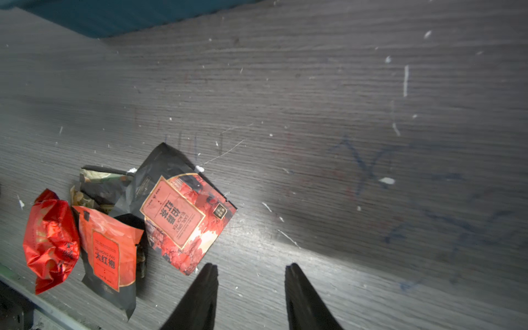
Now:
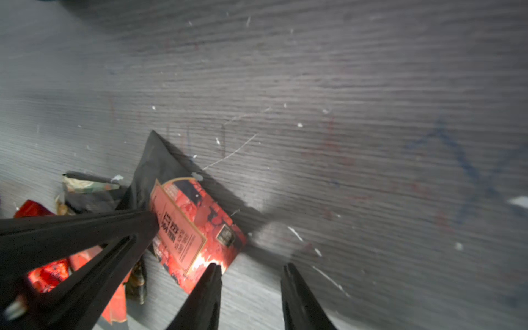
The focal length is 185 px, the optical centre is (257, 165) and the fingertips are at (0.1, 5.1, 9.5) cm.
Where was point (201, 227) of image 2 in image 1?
[201, 207]
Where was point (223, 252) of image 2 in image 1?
[217, 223]
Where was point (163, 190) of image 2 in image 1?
[167, 183]
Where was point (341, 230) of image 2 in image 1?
[295, 202]
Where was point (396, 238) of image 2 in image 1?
[326, 206]
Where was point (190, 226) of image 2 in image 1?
[191, 208]
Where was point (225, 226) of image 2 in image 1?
[220, 204]
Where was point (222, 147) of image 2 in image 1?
[219, 148]
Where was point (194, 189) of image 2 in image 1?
[196, 181]
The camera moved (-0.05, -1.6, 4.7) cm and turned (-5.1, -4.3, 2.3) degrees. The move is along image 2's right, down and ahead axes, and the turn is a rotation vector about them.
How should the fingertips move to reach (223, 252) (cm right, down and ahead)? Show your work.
Match in image 1: (217, 223)
Lens distortion: small
With the camera's turn undone = (217, 223) rotated by (5.1, 4.3, -2.3) degrees = (234, 206)
Disparity in y = 206 − 252 = -46 px
Pixels from centre = 206 − 165 = 41 px
Depth = (focal length × move down − pixels from centre × move ahead) / disparity = (185 × (-1.6) − 41 × 4.7) / (-46) = (-296 − 192.7) / (-46) = -488.7 / (-46) = 10.6 cm
Right of the camera ≈ -1.9 cm
Down from the camera ≈ 4.6 cm
From the fingertips = (right, down, depth) − fingertips = (-1.9, 4.6, 10.6) − (0.1, 5.1, 9.5) = (-2.0, -0.5, 1.1) cm
Between the fingers? maybe
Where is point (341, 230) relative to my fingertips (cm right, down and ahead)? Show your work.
Match in image 1: (295, 202)
Lens distortion: small
With the camera's turn undone = (295, 202) rotated by (5.1, 4.3, -2.3) degrees = (310, 184)
Disparity in y = 184 − 230 = -46 px
Pixels from centre = 184 − 165 = 19 px
Depth = (focal length × move down − pixels from centre × move ahead) / disparity = (185 × (-1.6) − 19 × 4.7) / (-46) = (-296 − 89.3) / (-46) = -385.3 / (-46) = 8.4 cm
Right of the camera ≈ 3.9 cm
Down from the camera ≈ 2.7 cm
From the fingertips = (right, down, depth) − fingertips = (3.9, 2.7, 8.4) − (0.1, 5.1, 9.5) = (3.8, -2.4, -1.1) cm
Between the fingers? no
